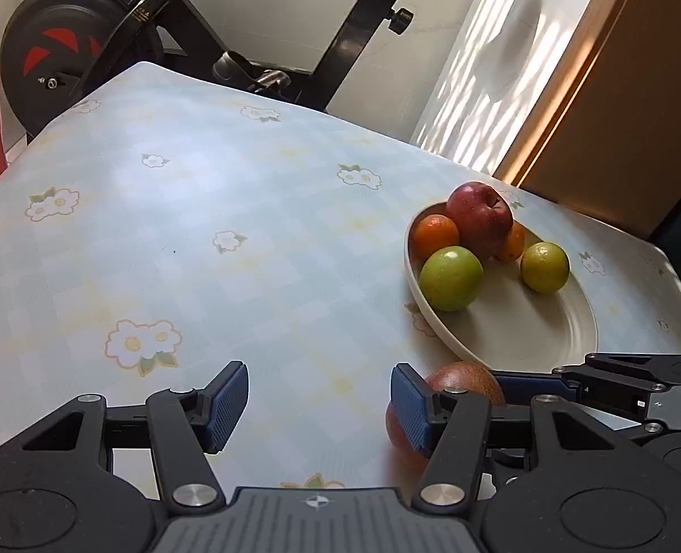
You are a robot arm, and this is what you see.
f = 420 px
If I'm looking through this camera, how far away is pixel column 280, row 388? 0.236 m.
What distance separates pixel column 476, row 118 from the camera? 0.741 m.
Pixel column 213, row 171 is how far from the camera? 0.343 m.
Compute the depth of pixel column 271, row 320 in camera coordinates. 0.264 m.
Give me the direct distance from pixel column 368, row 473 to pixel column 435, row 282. 0.136 m.
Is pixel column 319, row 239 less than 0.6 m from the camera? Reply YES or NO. YES.
